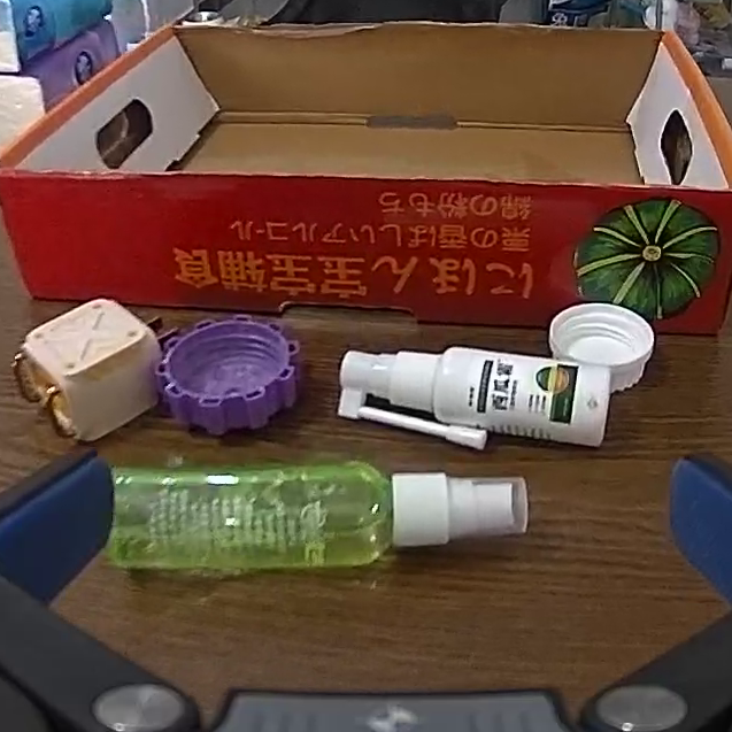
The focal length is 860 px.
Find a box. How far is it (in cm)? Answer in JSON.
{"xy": [133, 212], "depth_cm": 35.5}
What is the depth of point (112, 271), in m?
0.376
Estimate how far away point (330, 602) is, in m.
0.244
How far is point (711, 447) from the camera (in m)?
0.292
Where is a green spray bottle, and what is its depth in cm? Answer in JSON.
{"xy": [292, 513], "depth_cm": 24.2}
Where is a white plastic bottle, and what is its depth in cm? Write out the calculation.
Pixel: (503, 393)
Endpoints: (342, 369), (606, 408)
Apparent size = √((606 - 342)² + (408 - 369)²) = 267 px
True size ≈ 9.7 cm
Distance = focal length · true size / apparent size = 860 · 9.7 / 267 = 31.2 cm
